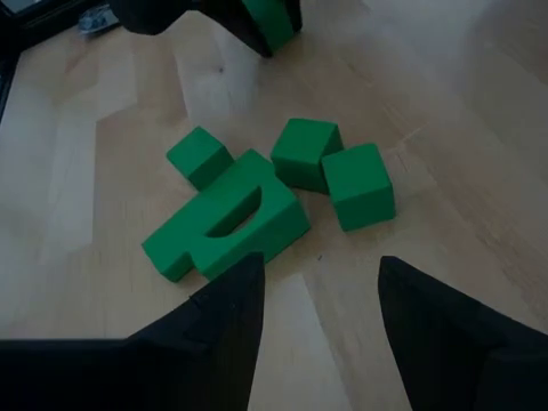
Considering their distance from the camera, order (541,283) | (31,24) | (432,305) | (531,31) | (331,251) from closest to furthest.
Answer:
1. (432,305)
2. (541,283)
3. (331,251)
4. (531,31)
5. (31,24)

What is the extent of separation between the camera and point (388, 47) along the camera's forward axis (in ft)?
0.892

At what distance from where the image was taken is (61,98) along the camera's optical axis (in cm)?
38.6

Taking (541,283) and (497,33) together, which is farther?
(497,33)

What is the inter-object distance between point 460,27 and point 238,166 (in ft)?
0.620

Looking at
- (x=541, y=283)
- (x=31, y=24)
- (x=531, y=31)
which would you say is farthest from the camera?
(x=31, y=24)

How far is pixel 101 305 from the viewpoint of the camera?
22.6 centimetres

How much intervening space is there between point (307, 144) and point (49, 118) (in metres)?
0.298

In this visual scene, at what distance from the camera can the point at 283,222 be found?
0.190 m

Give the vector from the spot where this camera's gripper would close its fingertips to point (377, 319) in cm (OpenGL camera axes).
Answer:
(3.4, -3.4, -6.3)

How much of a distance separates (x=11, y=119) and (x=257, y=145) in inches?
11.85

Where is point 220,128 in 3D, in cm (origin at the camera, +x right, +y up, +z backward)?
(-4.0, 5.8, -28.1)

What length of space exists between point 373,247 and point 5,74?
0.504 meters

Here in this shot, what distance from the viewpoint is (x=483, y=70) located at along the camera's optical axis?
23.2 centimetres

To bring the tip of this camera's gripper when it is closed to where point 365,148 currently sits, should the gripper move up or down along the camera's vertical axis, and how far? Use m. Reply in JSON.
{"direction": "up", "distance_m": 0.048}

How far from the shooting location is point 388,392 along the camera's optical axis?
0.153m

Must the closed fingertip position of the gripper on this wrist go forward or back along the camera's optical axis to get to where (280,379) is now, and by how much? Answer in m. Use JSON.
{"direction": "forward", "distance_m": 0.062}

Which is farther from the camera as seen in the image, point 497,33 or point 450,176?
point 497,33

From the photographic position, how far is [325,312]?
0.181 meters

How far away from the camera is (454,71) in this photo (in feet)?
0.785

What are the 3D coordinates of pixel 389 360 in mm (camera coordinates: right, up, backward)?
(51, -68, -160)

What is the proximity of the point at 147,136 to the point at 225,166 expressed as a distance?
10.8 cm

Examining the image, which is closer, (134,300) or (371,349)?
(371,349)

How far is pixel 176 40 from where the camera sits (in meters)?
0.378

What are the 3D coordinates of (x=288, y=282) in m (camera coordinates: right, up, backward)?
(0.008, -0.041, -0.195)

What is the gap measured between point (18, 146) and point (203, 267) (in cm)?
28.6

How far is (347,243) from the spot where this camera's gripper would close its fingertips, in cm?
9.2
